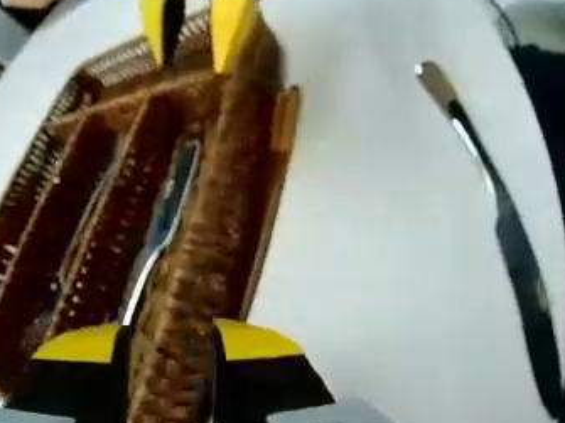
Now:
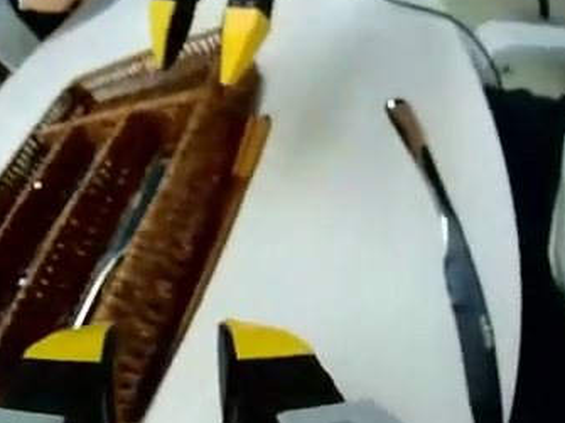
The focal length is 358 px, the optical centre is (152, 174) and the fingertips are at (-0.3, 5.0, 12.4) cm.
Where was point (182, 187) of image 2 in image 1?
[226, 172]
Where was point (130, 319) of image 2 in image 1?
[189, 319]
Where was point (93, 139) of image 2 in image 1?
[113, 126]
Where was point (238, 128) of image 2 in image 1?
[268, 103]
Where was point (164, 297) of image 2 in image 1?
[218, 291]
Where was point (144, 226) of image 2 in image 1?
[194, 218]
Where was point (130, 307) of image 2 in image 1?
[189, 307]
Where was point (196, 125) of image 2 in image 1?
[229, 103]
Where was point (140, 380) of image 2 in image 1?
[203, 380]
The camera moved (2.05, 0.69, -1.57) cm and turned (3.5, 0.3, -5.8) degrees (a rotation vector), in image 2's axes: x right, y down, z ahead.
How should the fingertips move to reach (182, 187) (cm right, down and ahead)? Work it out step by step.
In image 1: (226, 172)
Lens distortion: small
Without the rotation = (226, 172) rotated by (-3.5, -0.3, 5.8) degrees = (223, 201)
Parallax in x = 223 - 182 = 41 px
Pixels from centre = 223 - 152 = 71 px
Depth = (focal length * move right - pixels from centre * move ahead) / parallax = (358 * 2.05 - 71 * (-1.57)) / 41 = (733.9 - (-111.47)) / 41 = 845.37 / 41 = 20.6 cm
Right of the camera = (x - centre x) * depth / focal length = (182 - 152) * 20.6 / 358 = 1.7 cm
Down from the camera = (y - centre y) * depth / focal length = (187 - 174) * 20.6 / 358 = 0.7 cm
Offset = (right, down, depth) - fingertips = (1.7, 0.7, 20.6) - (-0.3, 5.0, 12.4) = (2.0, -4.3, 8.2) cm
Between the fingers? no
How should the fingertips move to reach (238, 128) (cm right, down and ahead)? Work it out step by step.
In image 1: (268, 103)
Lens distortion: too large to triangulate
Estimated depth: about 26.4 cm
Right of the camera: about 6.5 cm
Down from the camera: about -3.5 cm
Offset = (right, down, depth) - fingertips = (6.5, -3.5, 26.4) - (-0.3, 5.0, 12.4) = (6.8, -8.5, 14.0) cm
Between the fingers? no
